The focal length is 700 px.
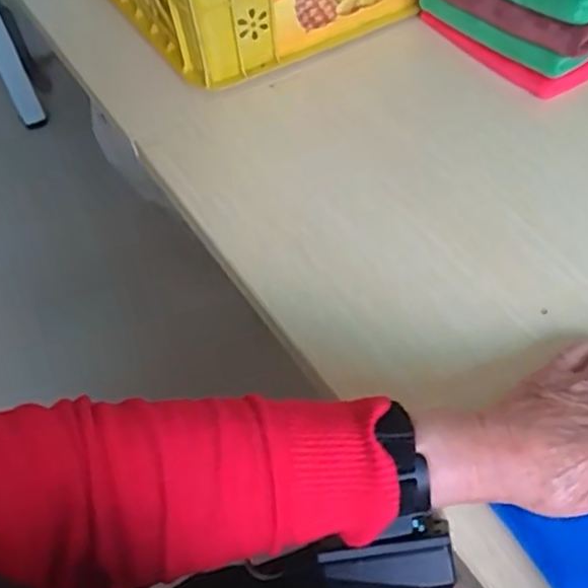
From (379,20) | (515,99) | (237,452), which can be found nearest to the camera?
(237,452)

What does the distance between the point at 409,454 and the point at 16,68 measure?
2051 mm

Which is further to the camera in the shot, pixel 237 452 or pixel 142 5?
pixel 142 5

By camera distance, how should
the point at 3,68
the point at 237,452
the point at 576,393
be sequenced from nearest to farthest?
the point at 237,452 → the point at 576,393 → the point at 3,68

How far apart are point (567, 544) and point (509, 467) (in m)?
0.06

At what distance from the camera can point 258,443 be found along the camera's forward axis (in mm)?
338

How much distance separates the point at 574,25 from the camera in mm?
570

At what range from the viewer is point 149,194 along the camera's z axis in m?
1.63

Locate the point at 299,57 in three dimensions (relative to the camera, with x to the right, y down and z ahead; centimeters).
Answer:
(0.7, -23.8, 69.8)

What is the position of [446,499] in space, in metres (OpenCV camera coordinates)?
(0.077, 0.102, 0.348)

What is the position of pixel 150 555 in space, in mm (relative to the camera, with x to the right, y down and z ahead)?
(-60, 112, 322)

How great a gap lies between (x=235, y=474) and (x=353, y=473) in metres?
0.05

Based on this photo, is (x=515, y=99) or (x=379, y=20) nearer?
(x=515, y=99)

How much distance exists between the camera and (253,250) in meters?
0.56

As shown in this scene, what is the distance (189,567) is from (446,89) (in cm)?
49.8

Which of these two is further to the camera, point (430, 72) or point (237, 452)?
point (430, 72)

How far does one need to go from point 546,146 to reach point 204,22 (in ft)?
1.06

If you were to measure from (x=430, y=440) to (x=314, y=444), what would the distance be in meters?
0.06

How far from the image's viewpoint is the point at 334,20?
692 millimetres

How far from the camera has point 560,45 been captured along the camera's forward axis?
0.58 metres

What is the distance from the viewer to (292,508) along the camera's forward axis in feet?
1.11

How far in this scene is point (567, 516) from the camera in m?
0.36

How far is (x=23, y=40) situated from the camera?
207.3 centimetres
